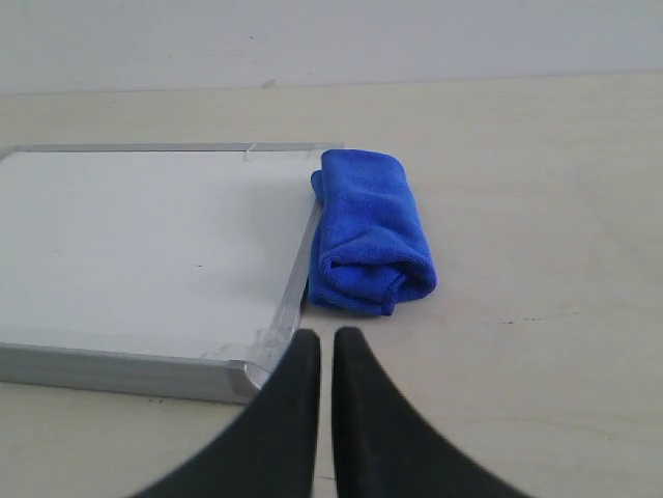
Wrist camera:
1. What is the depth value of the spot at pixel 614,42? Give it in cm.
Its depth is about 58.8 centimeters.
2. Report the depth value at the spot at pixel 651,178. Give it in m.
Depth: 0.439 meters.
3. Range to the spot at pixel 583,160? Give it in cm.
Maybe 47.2 centimeters.
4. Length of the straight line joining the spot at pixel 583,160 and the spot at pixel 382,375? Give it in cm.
Looks like 44.3 centimeters.
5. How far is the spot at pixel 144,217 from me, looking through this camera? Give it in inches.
18.6 inches.
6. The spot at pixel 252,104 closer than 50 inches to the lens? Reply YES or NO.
YES
